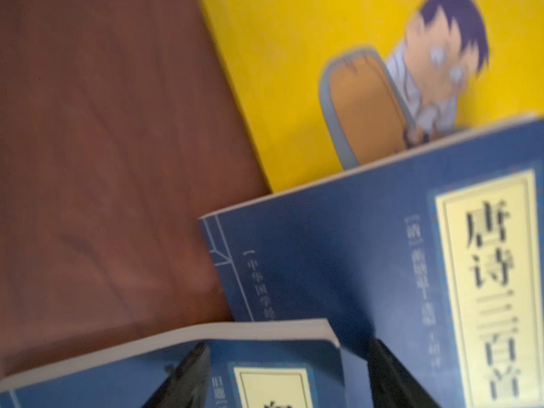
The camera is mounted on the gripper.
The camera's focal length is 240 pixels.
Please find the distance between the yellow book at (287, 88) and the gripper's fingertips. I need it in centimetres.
Approximately 10 cm.
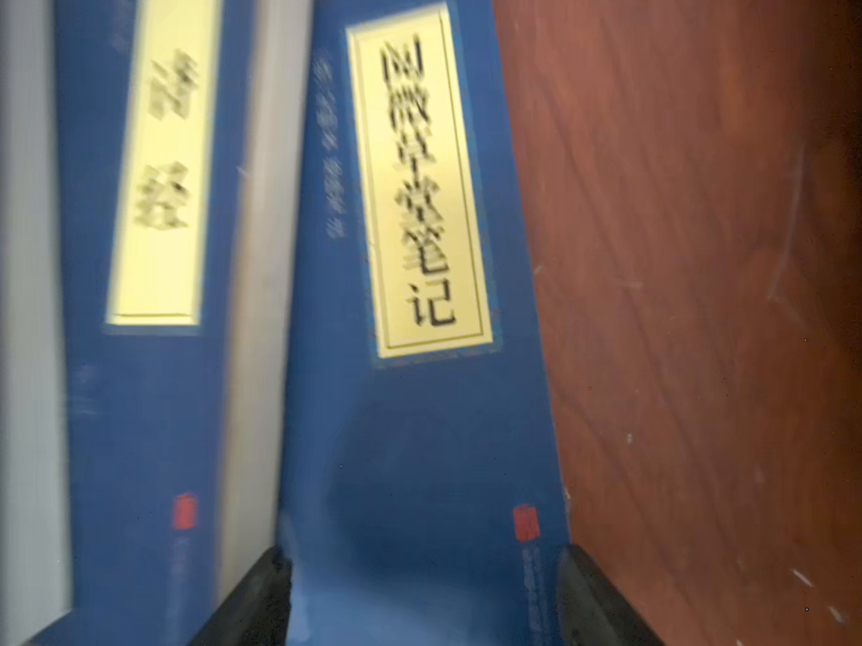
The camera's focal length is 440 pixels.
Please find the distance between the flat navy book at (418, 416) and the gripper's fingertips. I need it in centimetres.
Approximately 3 cm.
